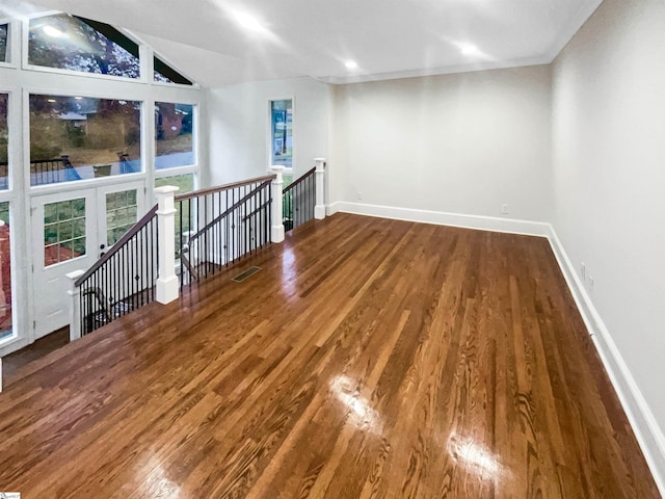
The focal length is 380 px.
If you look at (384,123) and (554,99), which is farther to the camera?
(384,123)

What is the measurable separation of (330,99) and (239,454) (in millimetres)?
5920

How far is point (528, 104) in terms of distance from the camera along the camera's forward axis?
209 inches

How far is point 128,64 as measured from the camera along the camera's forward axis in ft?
23.0

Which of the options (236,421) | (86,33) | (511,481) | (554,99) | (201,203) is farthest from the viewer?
(201,203)

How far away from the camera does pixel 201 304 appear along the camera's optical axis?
11.3 ft

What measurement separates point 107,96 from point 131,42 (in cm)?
115

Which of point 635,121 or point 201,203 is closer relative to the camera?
point 635,121

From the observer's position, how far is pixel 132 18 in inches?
141

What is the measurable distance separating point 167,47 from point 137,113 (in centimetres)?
137

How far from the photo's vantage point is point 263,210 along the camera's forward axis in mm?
5324

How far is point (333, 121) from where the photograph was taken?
664 cm

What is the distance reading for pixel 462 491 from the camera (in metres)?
1.62

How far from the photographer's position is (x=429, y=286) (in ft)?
12.6

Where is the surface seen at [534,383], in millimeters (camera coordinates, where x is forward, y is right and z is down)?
(2342, 1236, 816)

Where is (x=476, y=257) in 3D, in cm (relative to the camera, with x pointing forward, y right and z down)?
(473, 178, 10)

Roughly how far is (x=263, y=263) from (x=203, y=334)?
1.63 metres

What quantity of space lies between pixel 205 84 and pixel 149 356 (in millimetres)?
6990

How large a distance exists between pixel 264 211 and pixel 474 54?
333 centimetres

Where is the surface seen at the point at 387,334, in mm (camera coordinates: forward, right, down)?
(2930, 417, 648)

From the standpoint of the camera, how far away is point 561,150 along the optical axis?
14.9ft

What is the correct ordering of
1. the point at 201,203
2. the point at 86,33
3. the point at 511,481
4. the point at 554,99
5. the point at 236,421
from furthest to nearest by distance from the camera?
the point at 201,203 → the point at 86,33 → the point at 554,99 → the point at 236,421 → the point at 511,481

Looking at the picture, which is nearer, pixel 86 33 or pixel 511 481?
pixel 511 481
